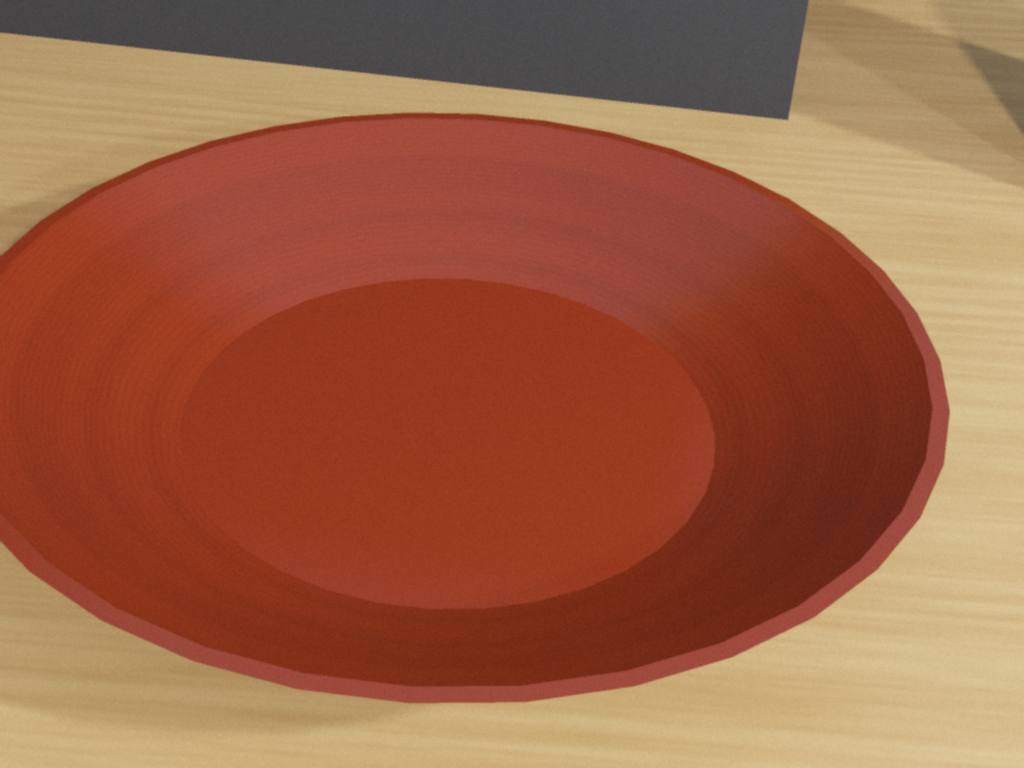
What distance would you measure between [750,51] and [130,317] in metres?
0.18

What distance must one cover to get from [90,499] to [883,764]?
13.2cm

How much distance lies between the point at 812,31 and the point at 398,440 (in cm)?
23.7

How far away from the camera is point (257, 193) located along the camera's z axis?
32.6cm

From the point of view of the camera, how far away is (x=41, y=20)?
16.63 inches

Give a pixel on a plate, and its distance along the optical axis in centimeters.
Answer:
[455,408], 29.0 centimeters

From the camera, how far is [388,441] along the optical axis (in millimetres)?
281

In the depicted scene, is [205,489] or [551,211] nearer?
[205,489]

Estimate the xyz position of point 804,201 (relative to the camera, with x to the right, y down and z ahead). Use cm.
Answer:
(7.1, -4.4, 37.0)

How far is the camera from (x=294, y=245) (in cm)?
32.4

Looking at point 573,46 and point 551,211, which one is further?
point 573,46

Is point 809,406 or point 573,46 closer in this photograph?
point 809,406

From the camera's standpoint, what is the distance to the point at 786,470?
27.0cm

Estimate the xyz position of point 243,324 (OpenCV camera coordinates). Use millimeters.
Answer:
(-54, -12, 308)

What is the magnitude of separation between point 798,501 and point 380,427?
0.08 m

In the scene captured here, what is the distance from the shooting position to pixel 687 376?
30.2cm

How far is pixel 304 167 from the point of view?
1.091 ft

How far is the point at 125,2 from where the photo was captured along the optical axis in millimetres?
415
